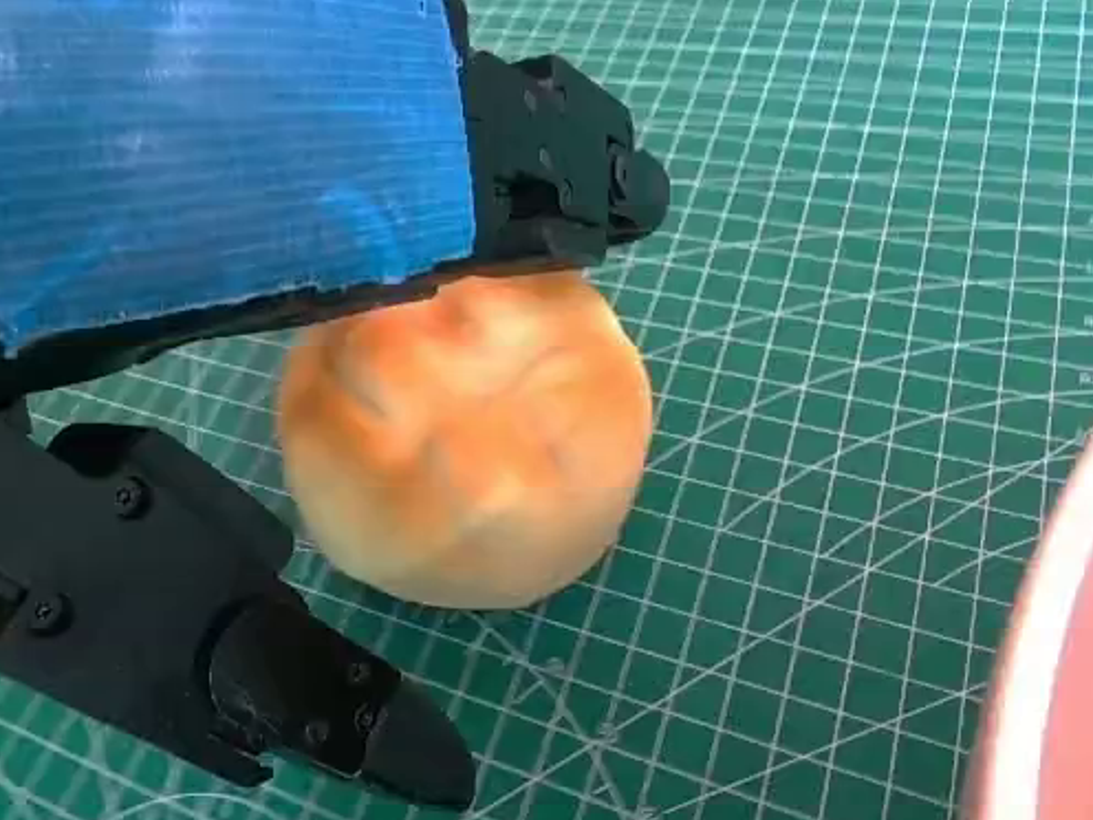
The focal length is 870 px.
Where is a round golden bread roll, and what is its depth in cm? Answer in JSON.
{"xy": [463, 441], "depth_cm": 14.9}
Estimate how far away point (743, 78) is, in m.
0.26
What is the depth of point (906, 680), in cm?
15.8
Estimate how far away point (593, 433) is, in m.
0.15
